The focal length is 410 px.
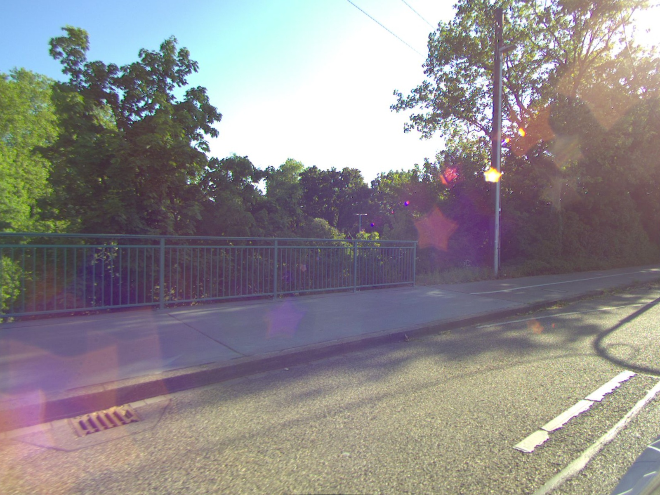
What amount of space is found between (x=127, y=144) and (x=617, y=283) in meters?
15.5

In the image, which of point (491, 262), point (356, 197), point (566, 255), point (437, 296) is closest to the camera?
point (437, 296)

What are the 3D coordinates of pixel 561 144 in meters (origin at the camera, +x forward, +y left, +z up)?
(18.06, -10.27, 4.39)

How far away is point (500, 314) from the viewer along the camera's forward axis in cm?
870

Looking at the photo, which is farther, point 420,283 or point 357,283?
point 420,283

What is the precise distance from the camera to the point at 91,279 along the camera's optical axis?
7.62m

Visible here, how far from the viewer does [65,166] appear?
29.0ft

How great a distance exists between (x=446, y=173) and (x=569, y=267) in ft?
24.8

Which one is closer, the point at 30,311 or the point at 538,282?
the point at 30,311

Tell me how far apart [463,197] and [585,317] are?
34.5 ft

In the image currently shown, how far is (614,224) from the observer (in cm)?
2821

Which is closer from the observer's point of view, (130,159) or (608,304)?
(130,159)

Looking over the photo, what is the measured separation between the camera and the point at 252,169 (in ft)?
37.5

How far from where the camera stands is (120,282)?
8552 mm

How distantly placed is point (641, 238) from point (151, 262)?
111 feet

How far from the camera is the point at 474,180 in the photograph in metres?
17.8

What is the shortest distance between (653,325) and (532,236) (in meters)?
13.2

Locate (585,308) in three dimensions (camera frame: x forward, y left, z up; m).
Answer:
(9.90, -6.20, -1.41)

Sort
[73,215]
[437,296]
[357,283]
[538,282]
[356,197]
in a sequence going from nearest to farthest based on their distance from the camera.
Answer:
[73,215] < [437,296] < [357,283] < [538,282] < [356,197]

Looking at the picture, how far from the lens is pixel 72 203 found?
7.67m

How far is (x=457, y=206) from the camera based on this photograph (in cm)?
1866

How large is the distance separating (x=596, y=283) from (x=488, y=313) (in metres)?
8.60

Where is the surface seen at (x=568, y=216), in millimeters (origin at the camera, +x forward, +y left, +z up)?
(21686, -12694, 1582)
